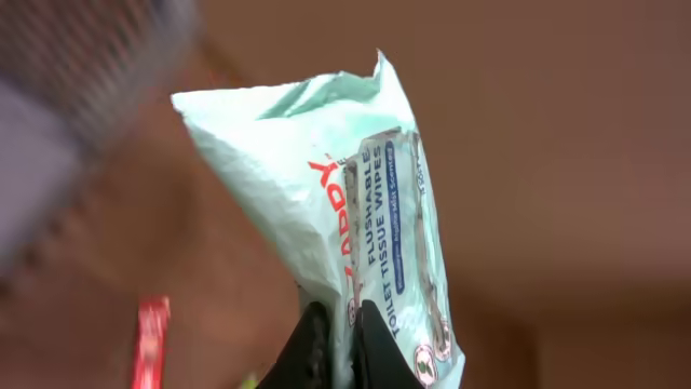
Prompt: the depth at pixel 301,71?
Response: Maybe 0.582 m.

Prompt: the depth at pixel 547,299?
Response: Maybe 0.891 m.

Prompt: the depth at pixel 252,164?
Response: Maybe 0.080 m.

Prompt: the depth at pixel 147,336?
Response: Maybe 0.407 m.

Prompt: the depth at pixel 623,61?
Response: Maybe 0.431 m.

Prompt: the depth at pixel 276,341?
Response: Maybe 0.516 m.

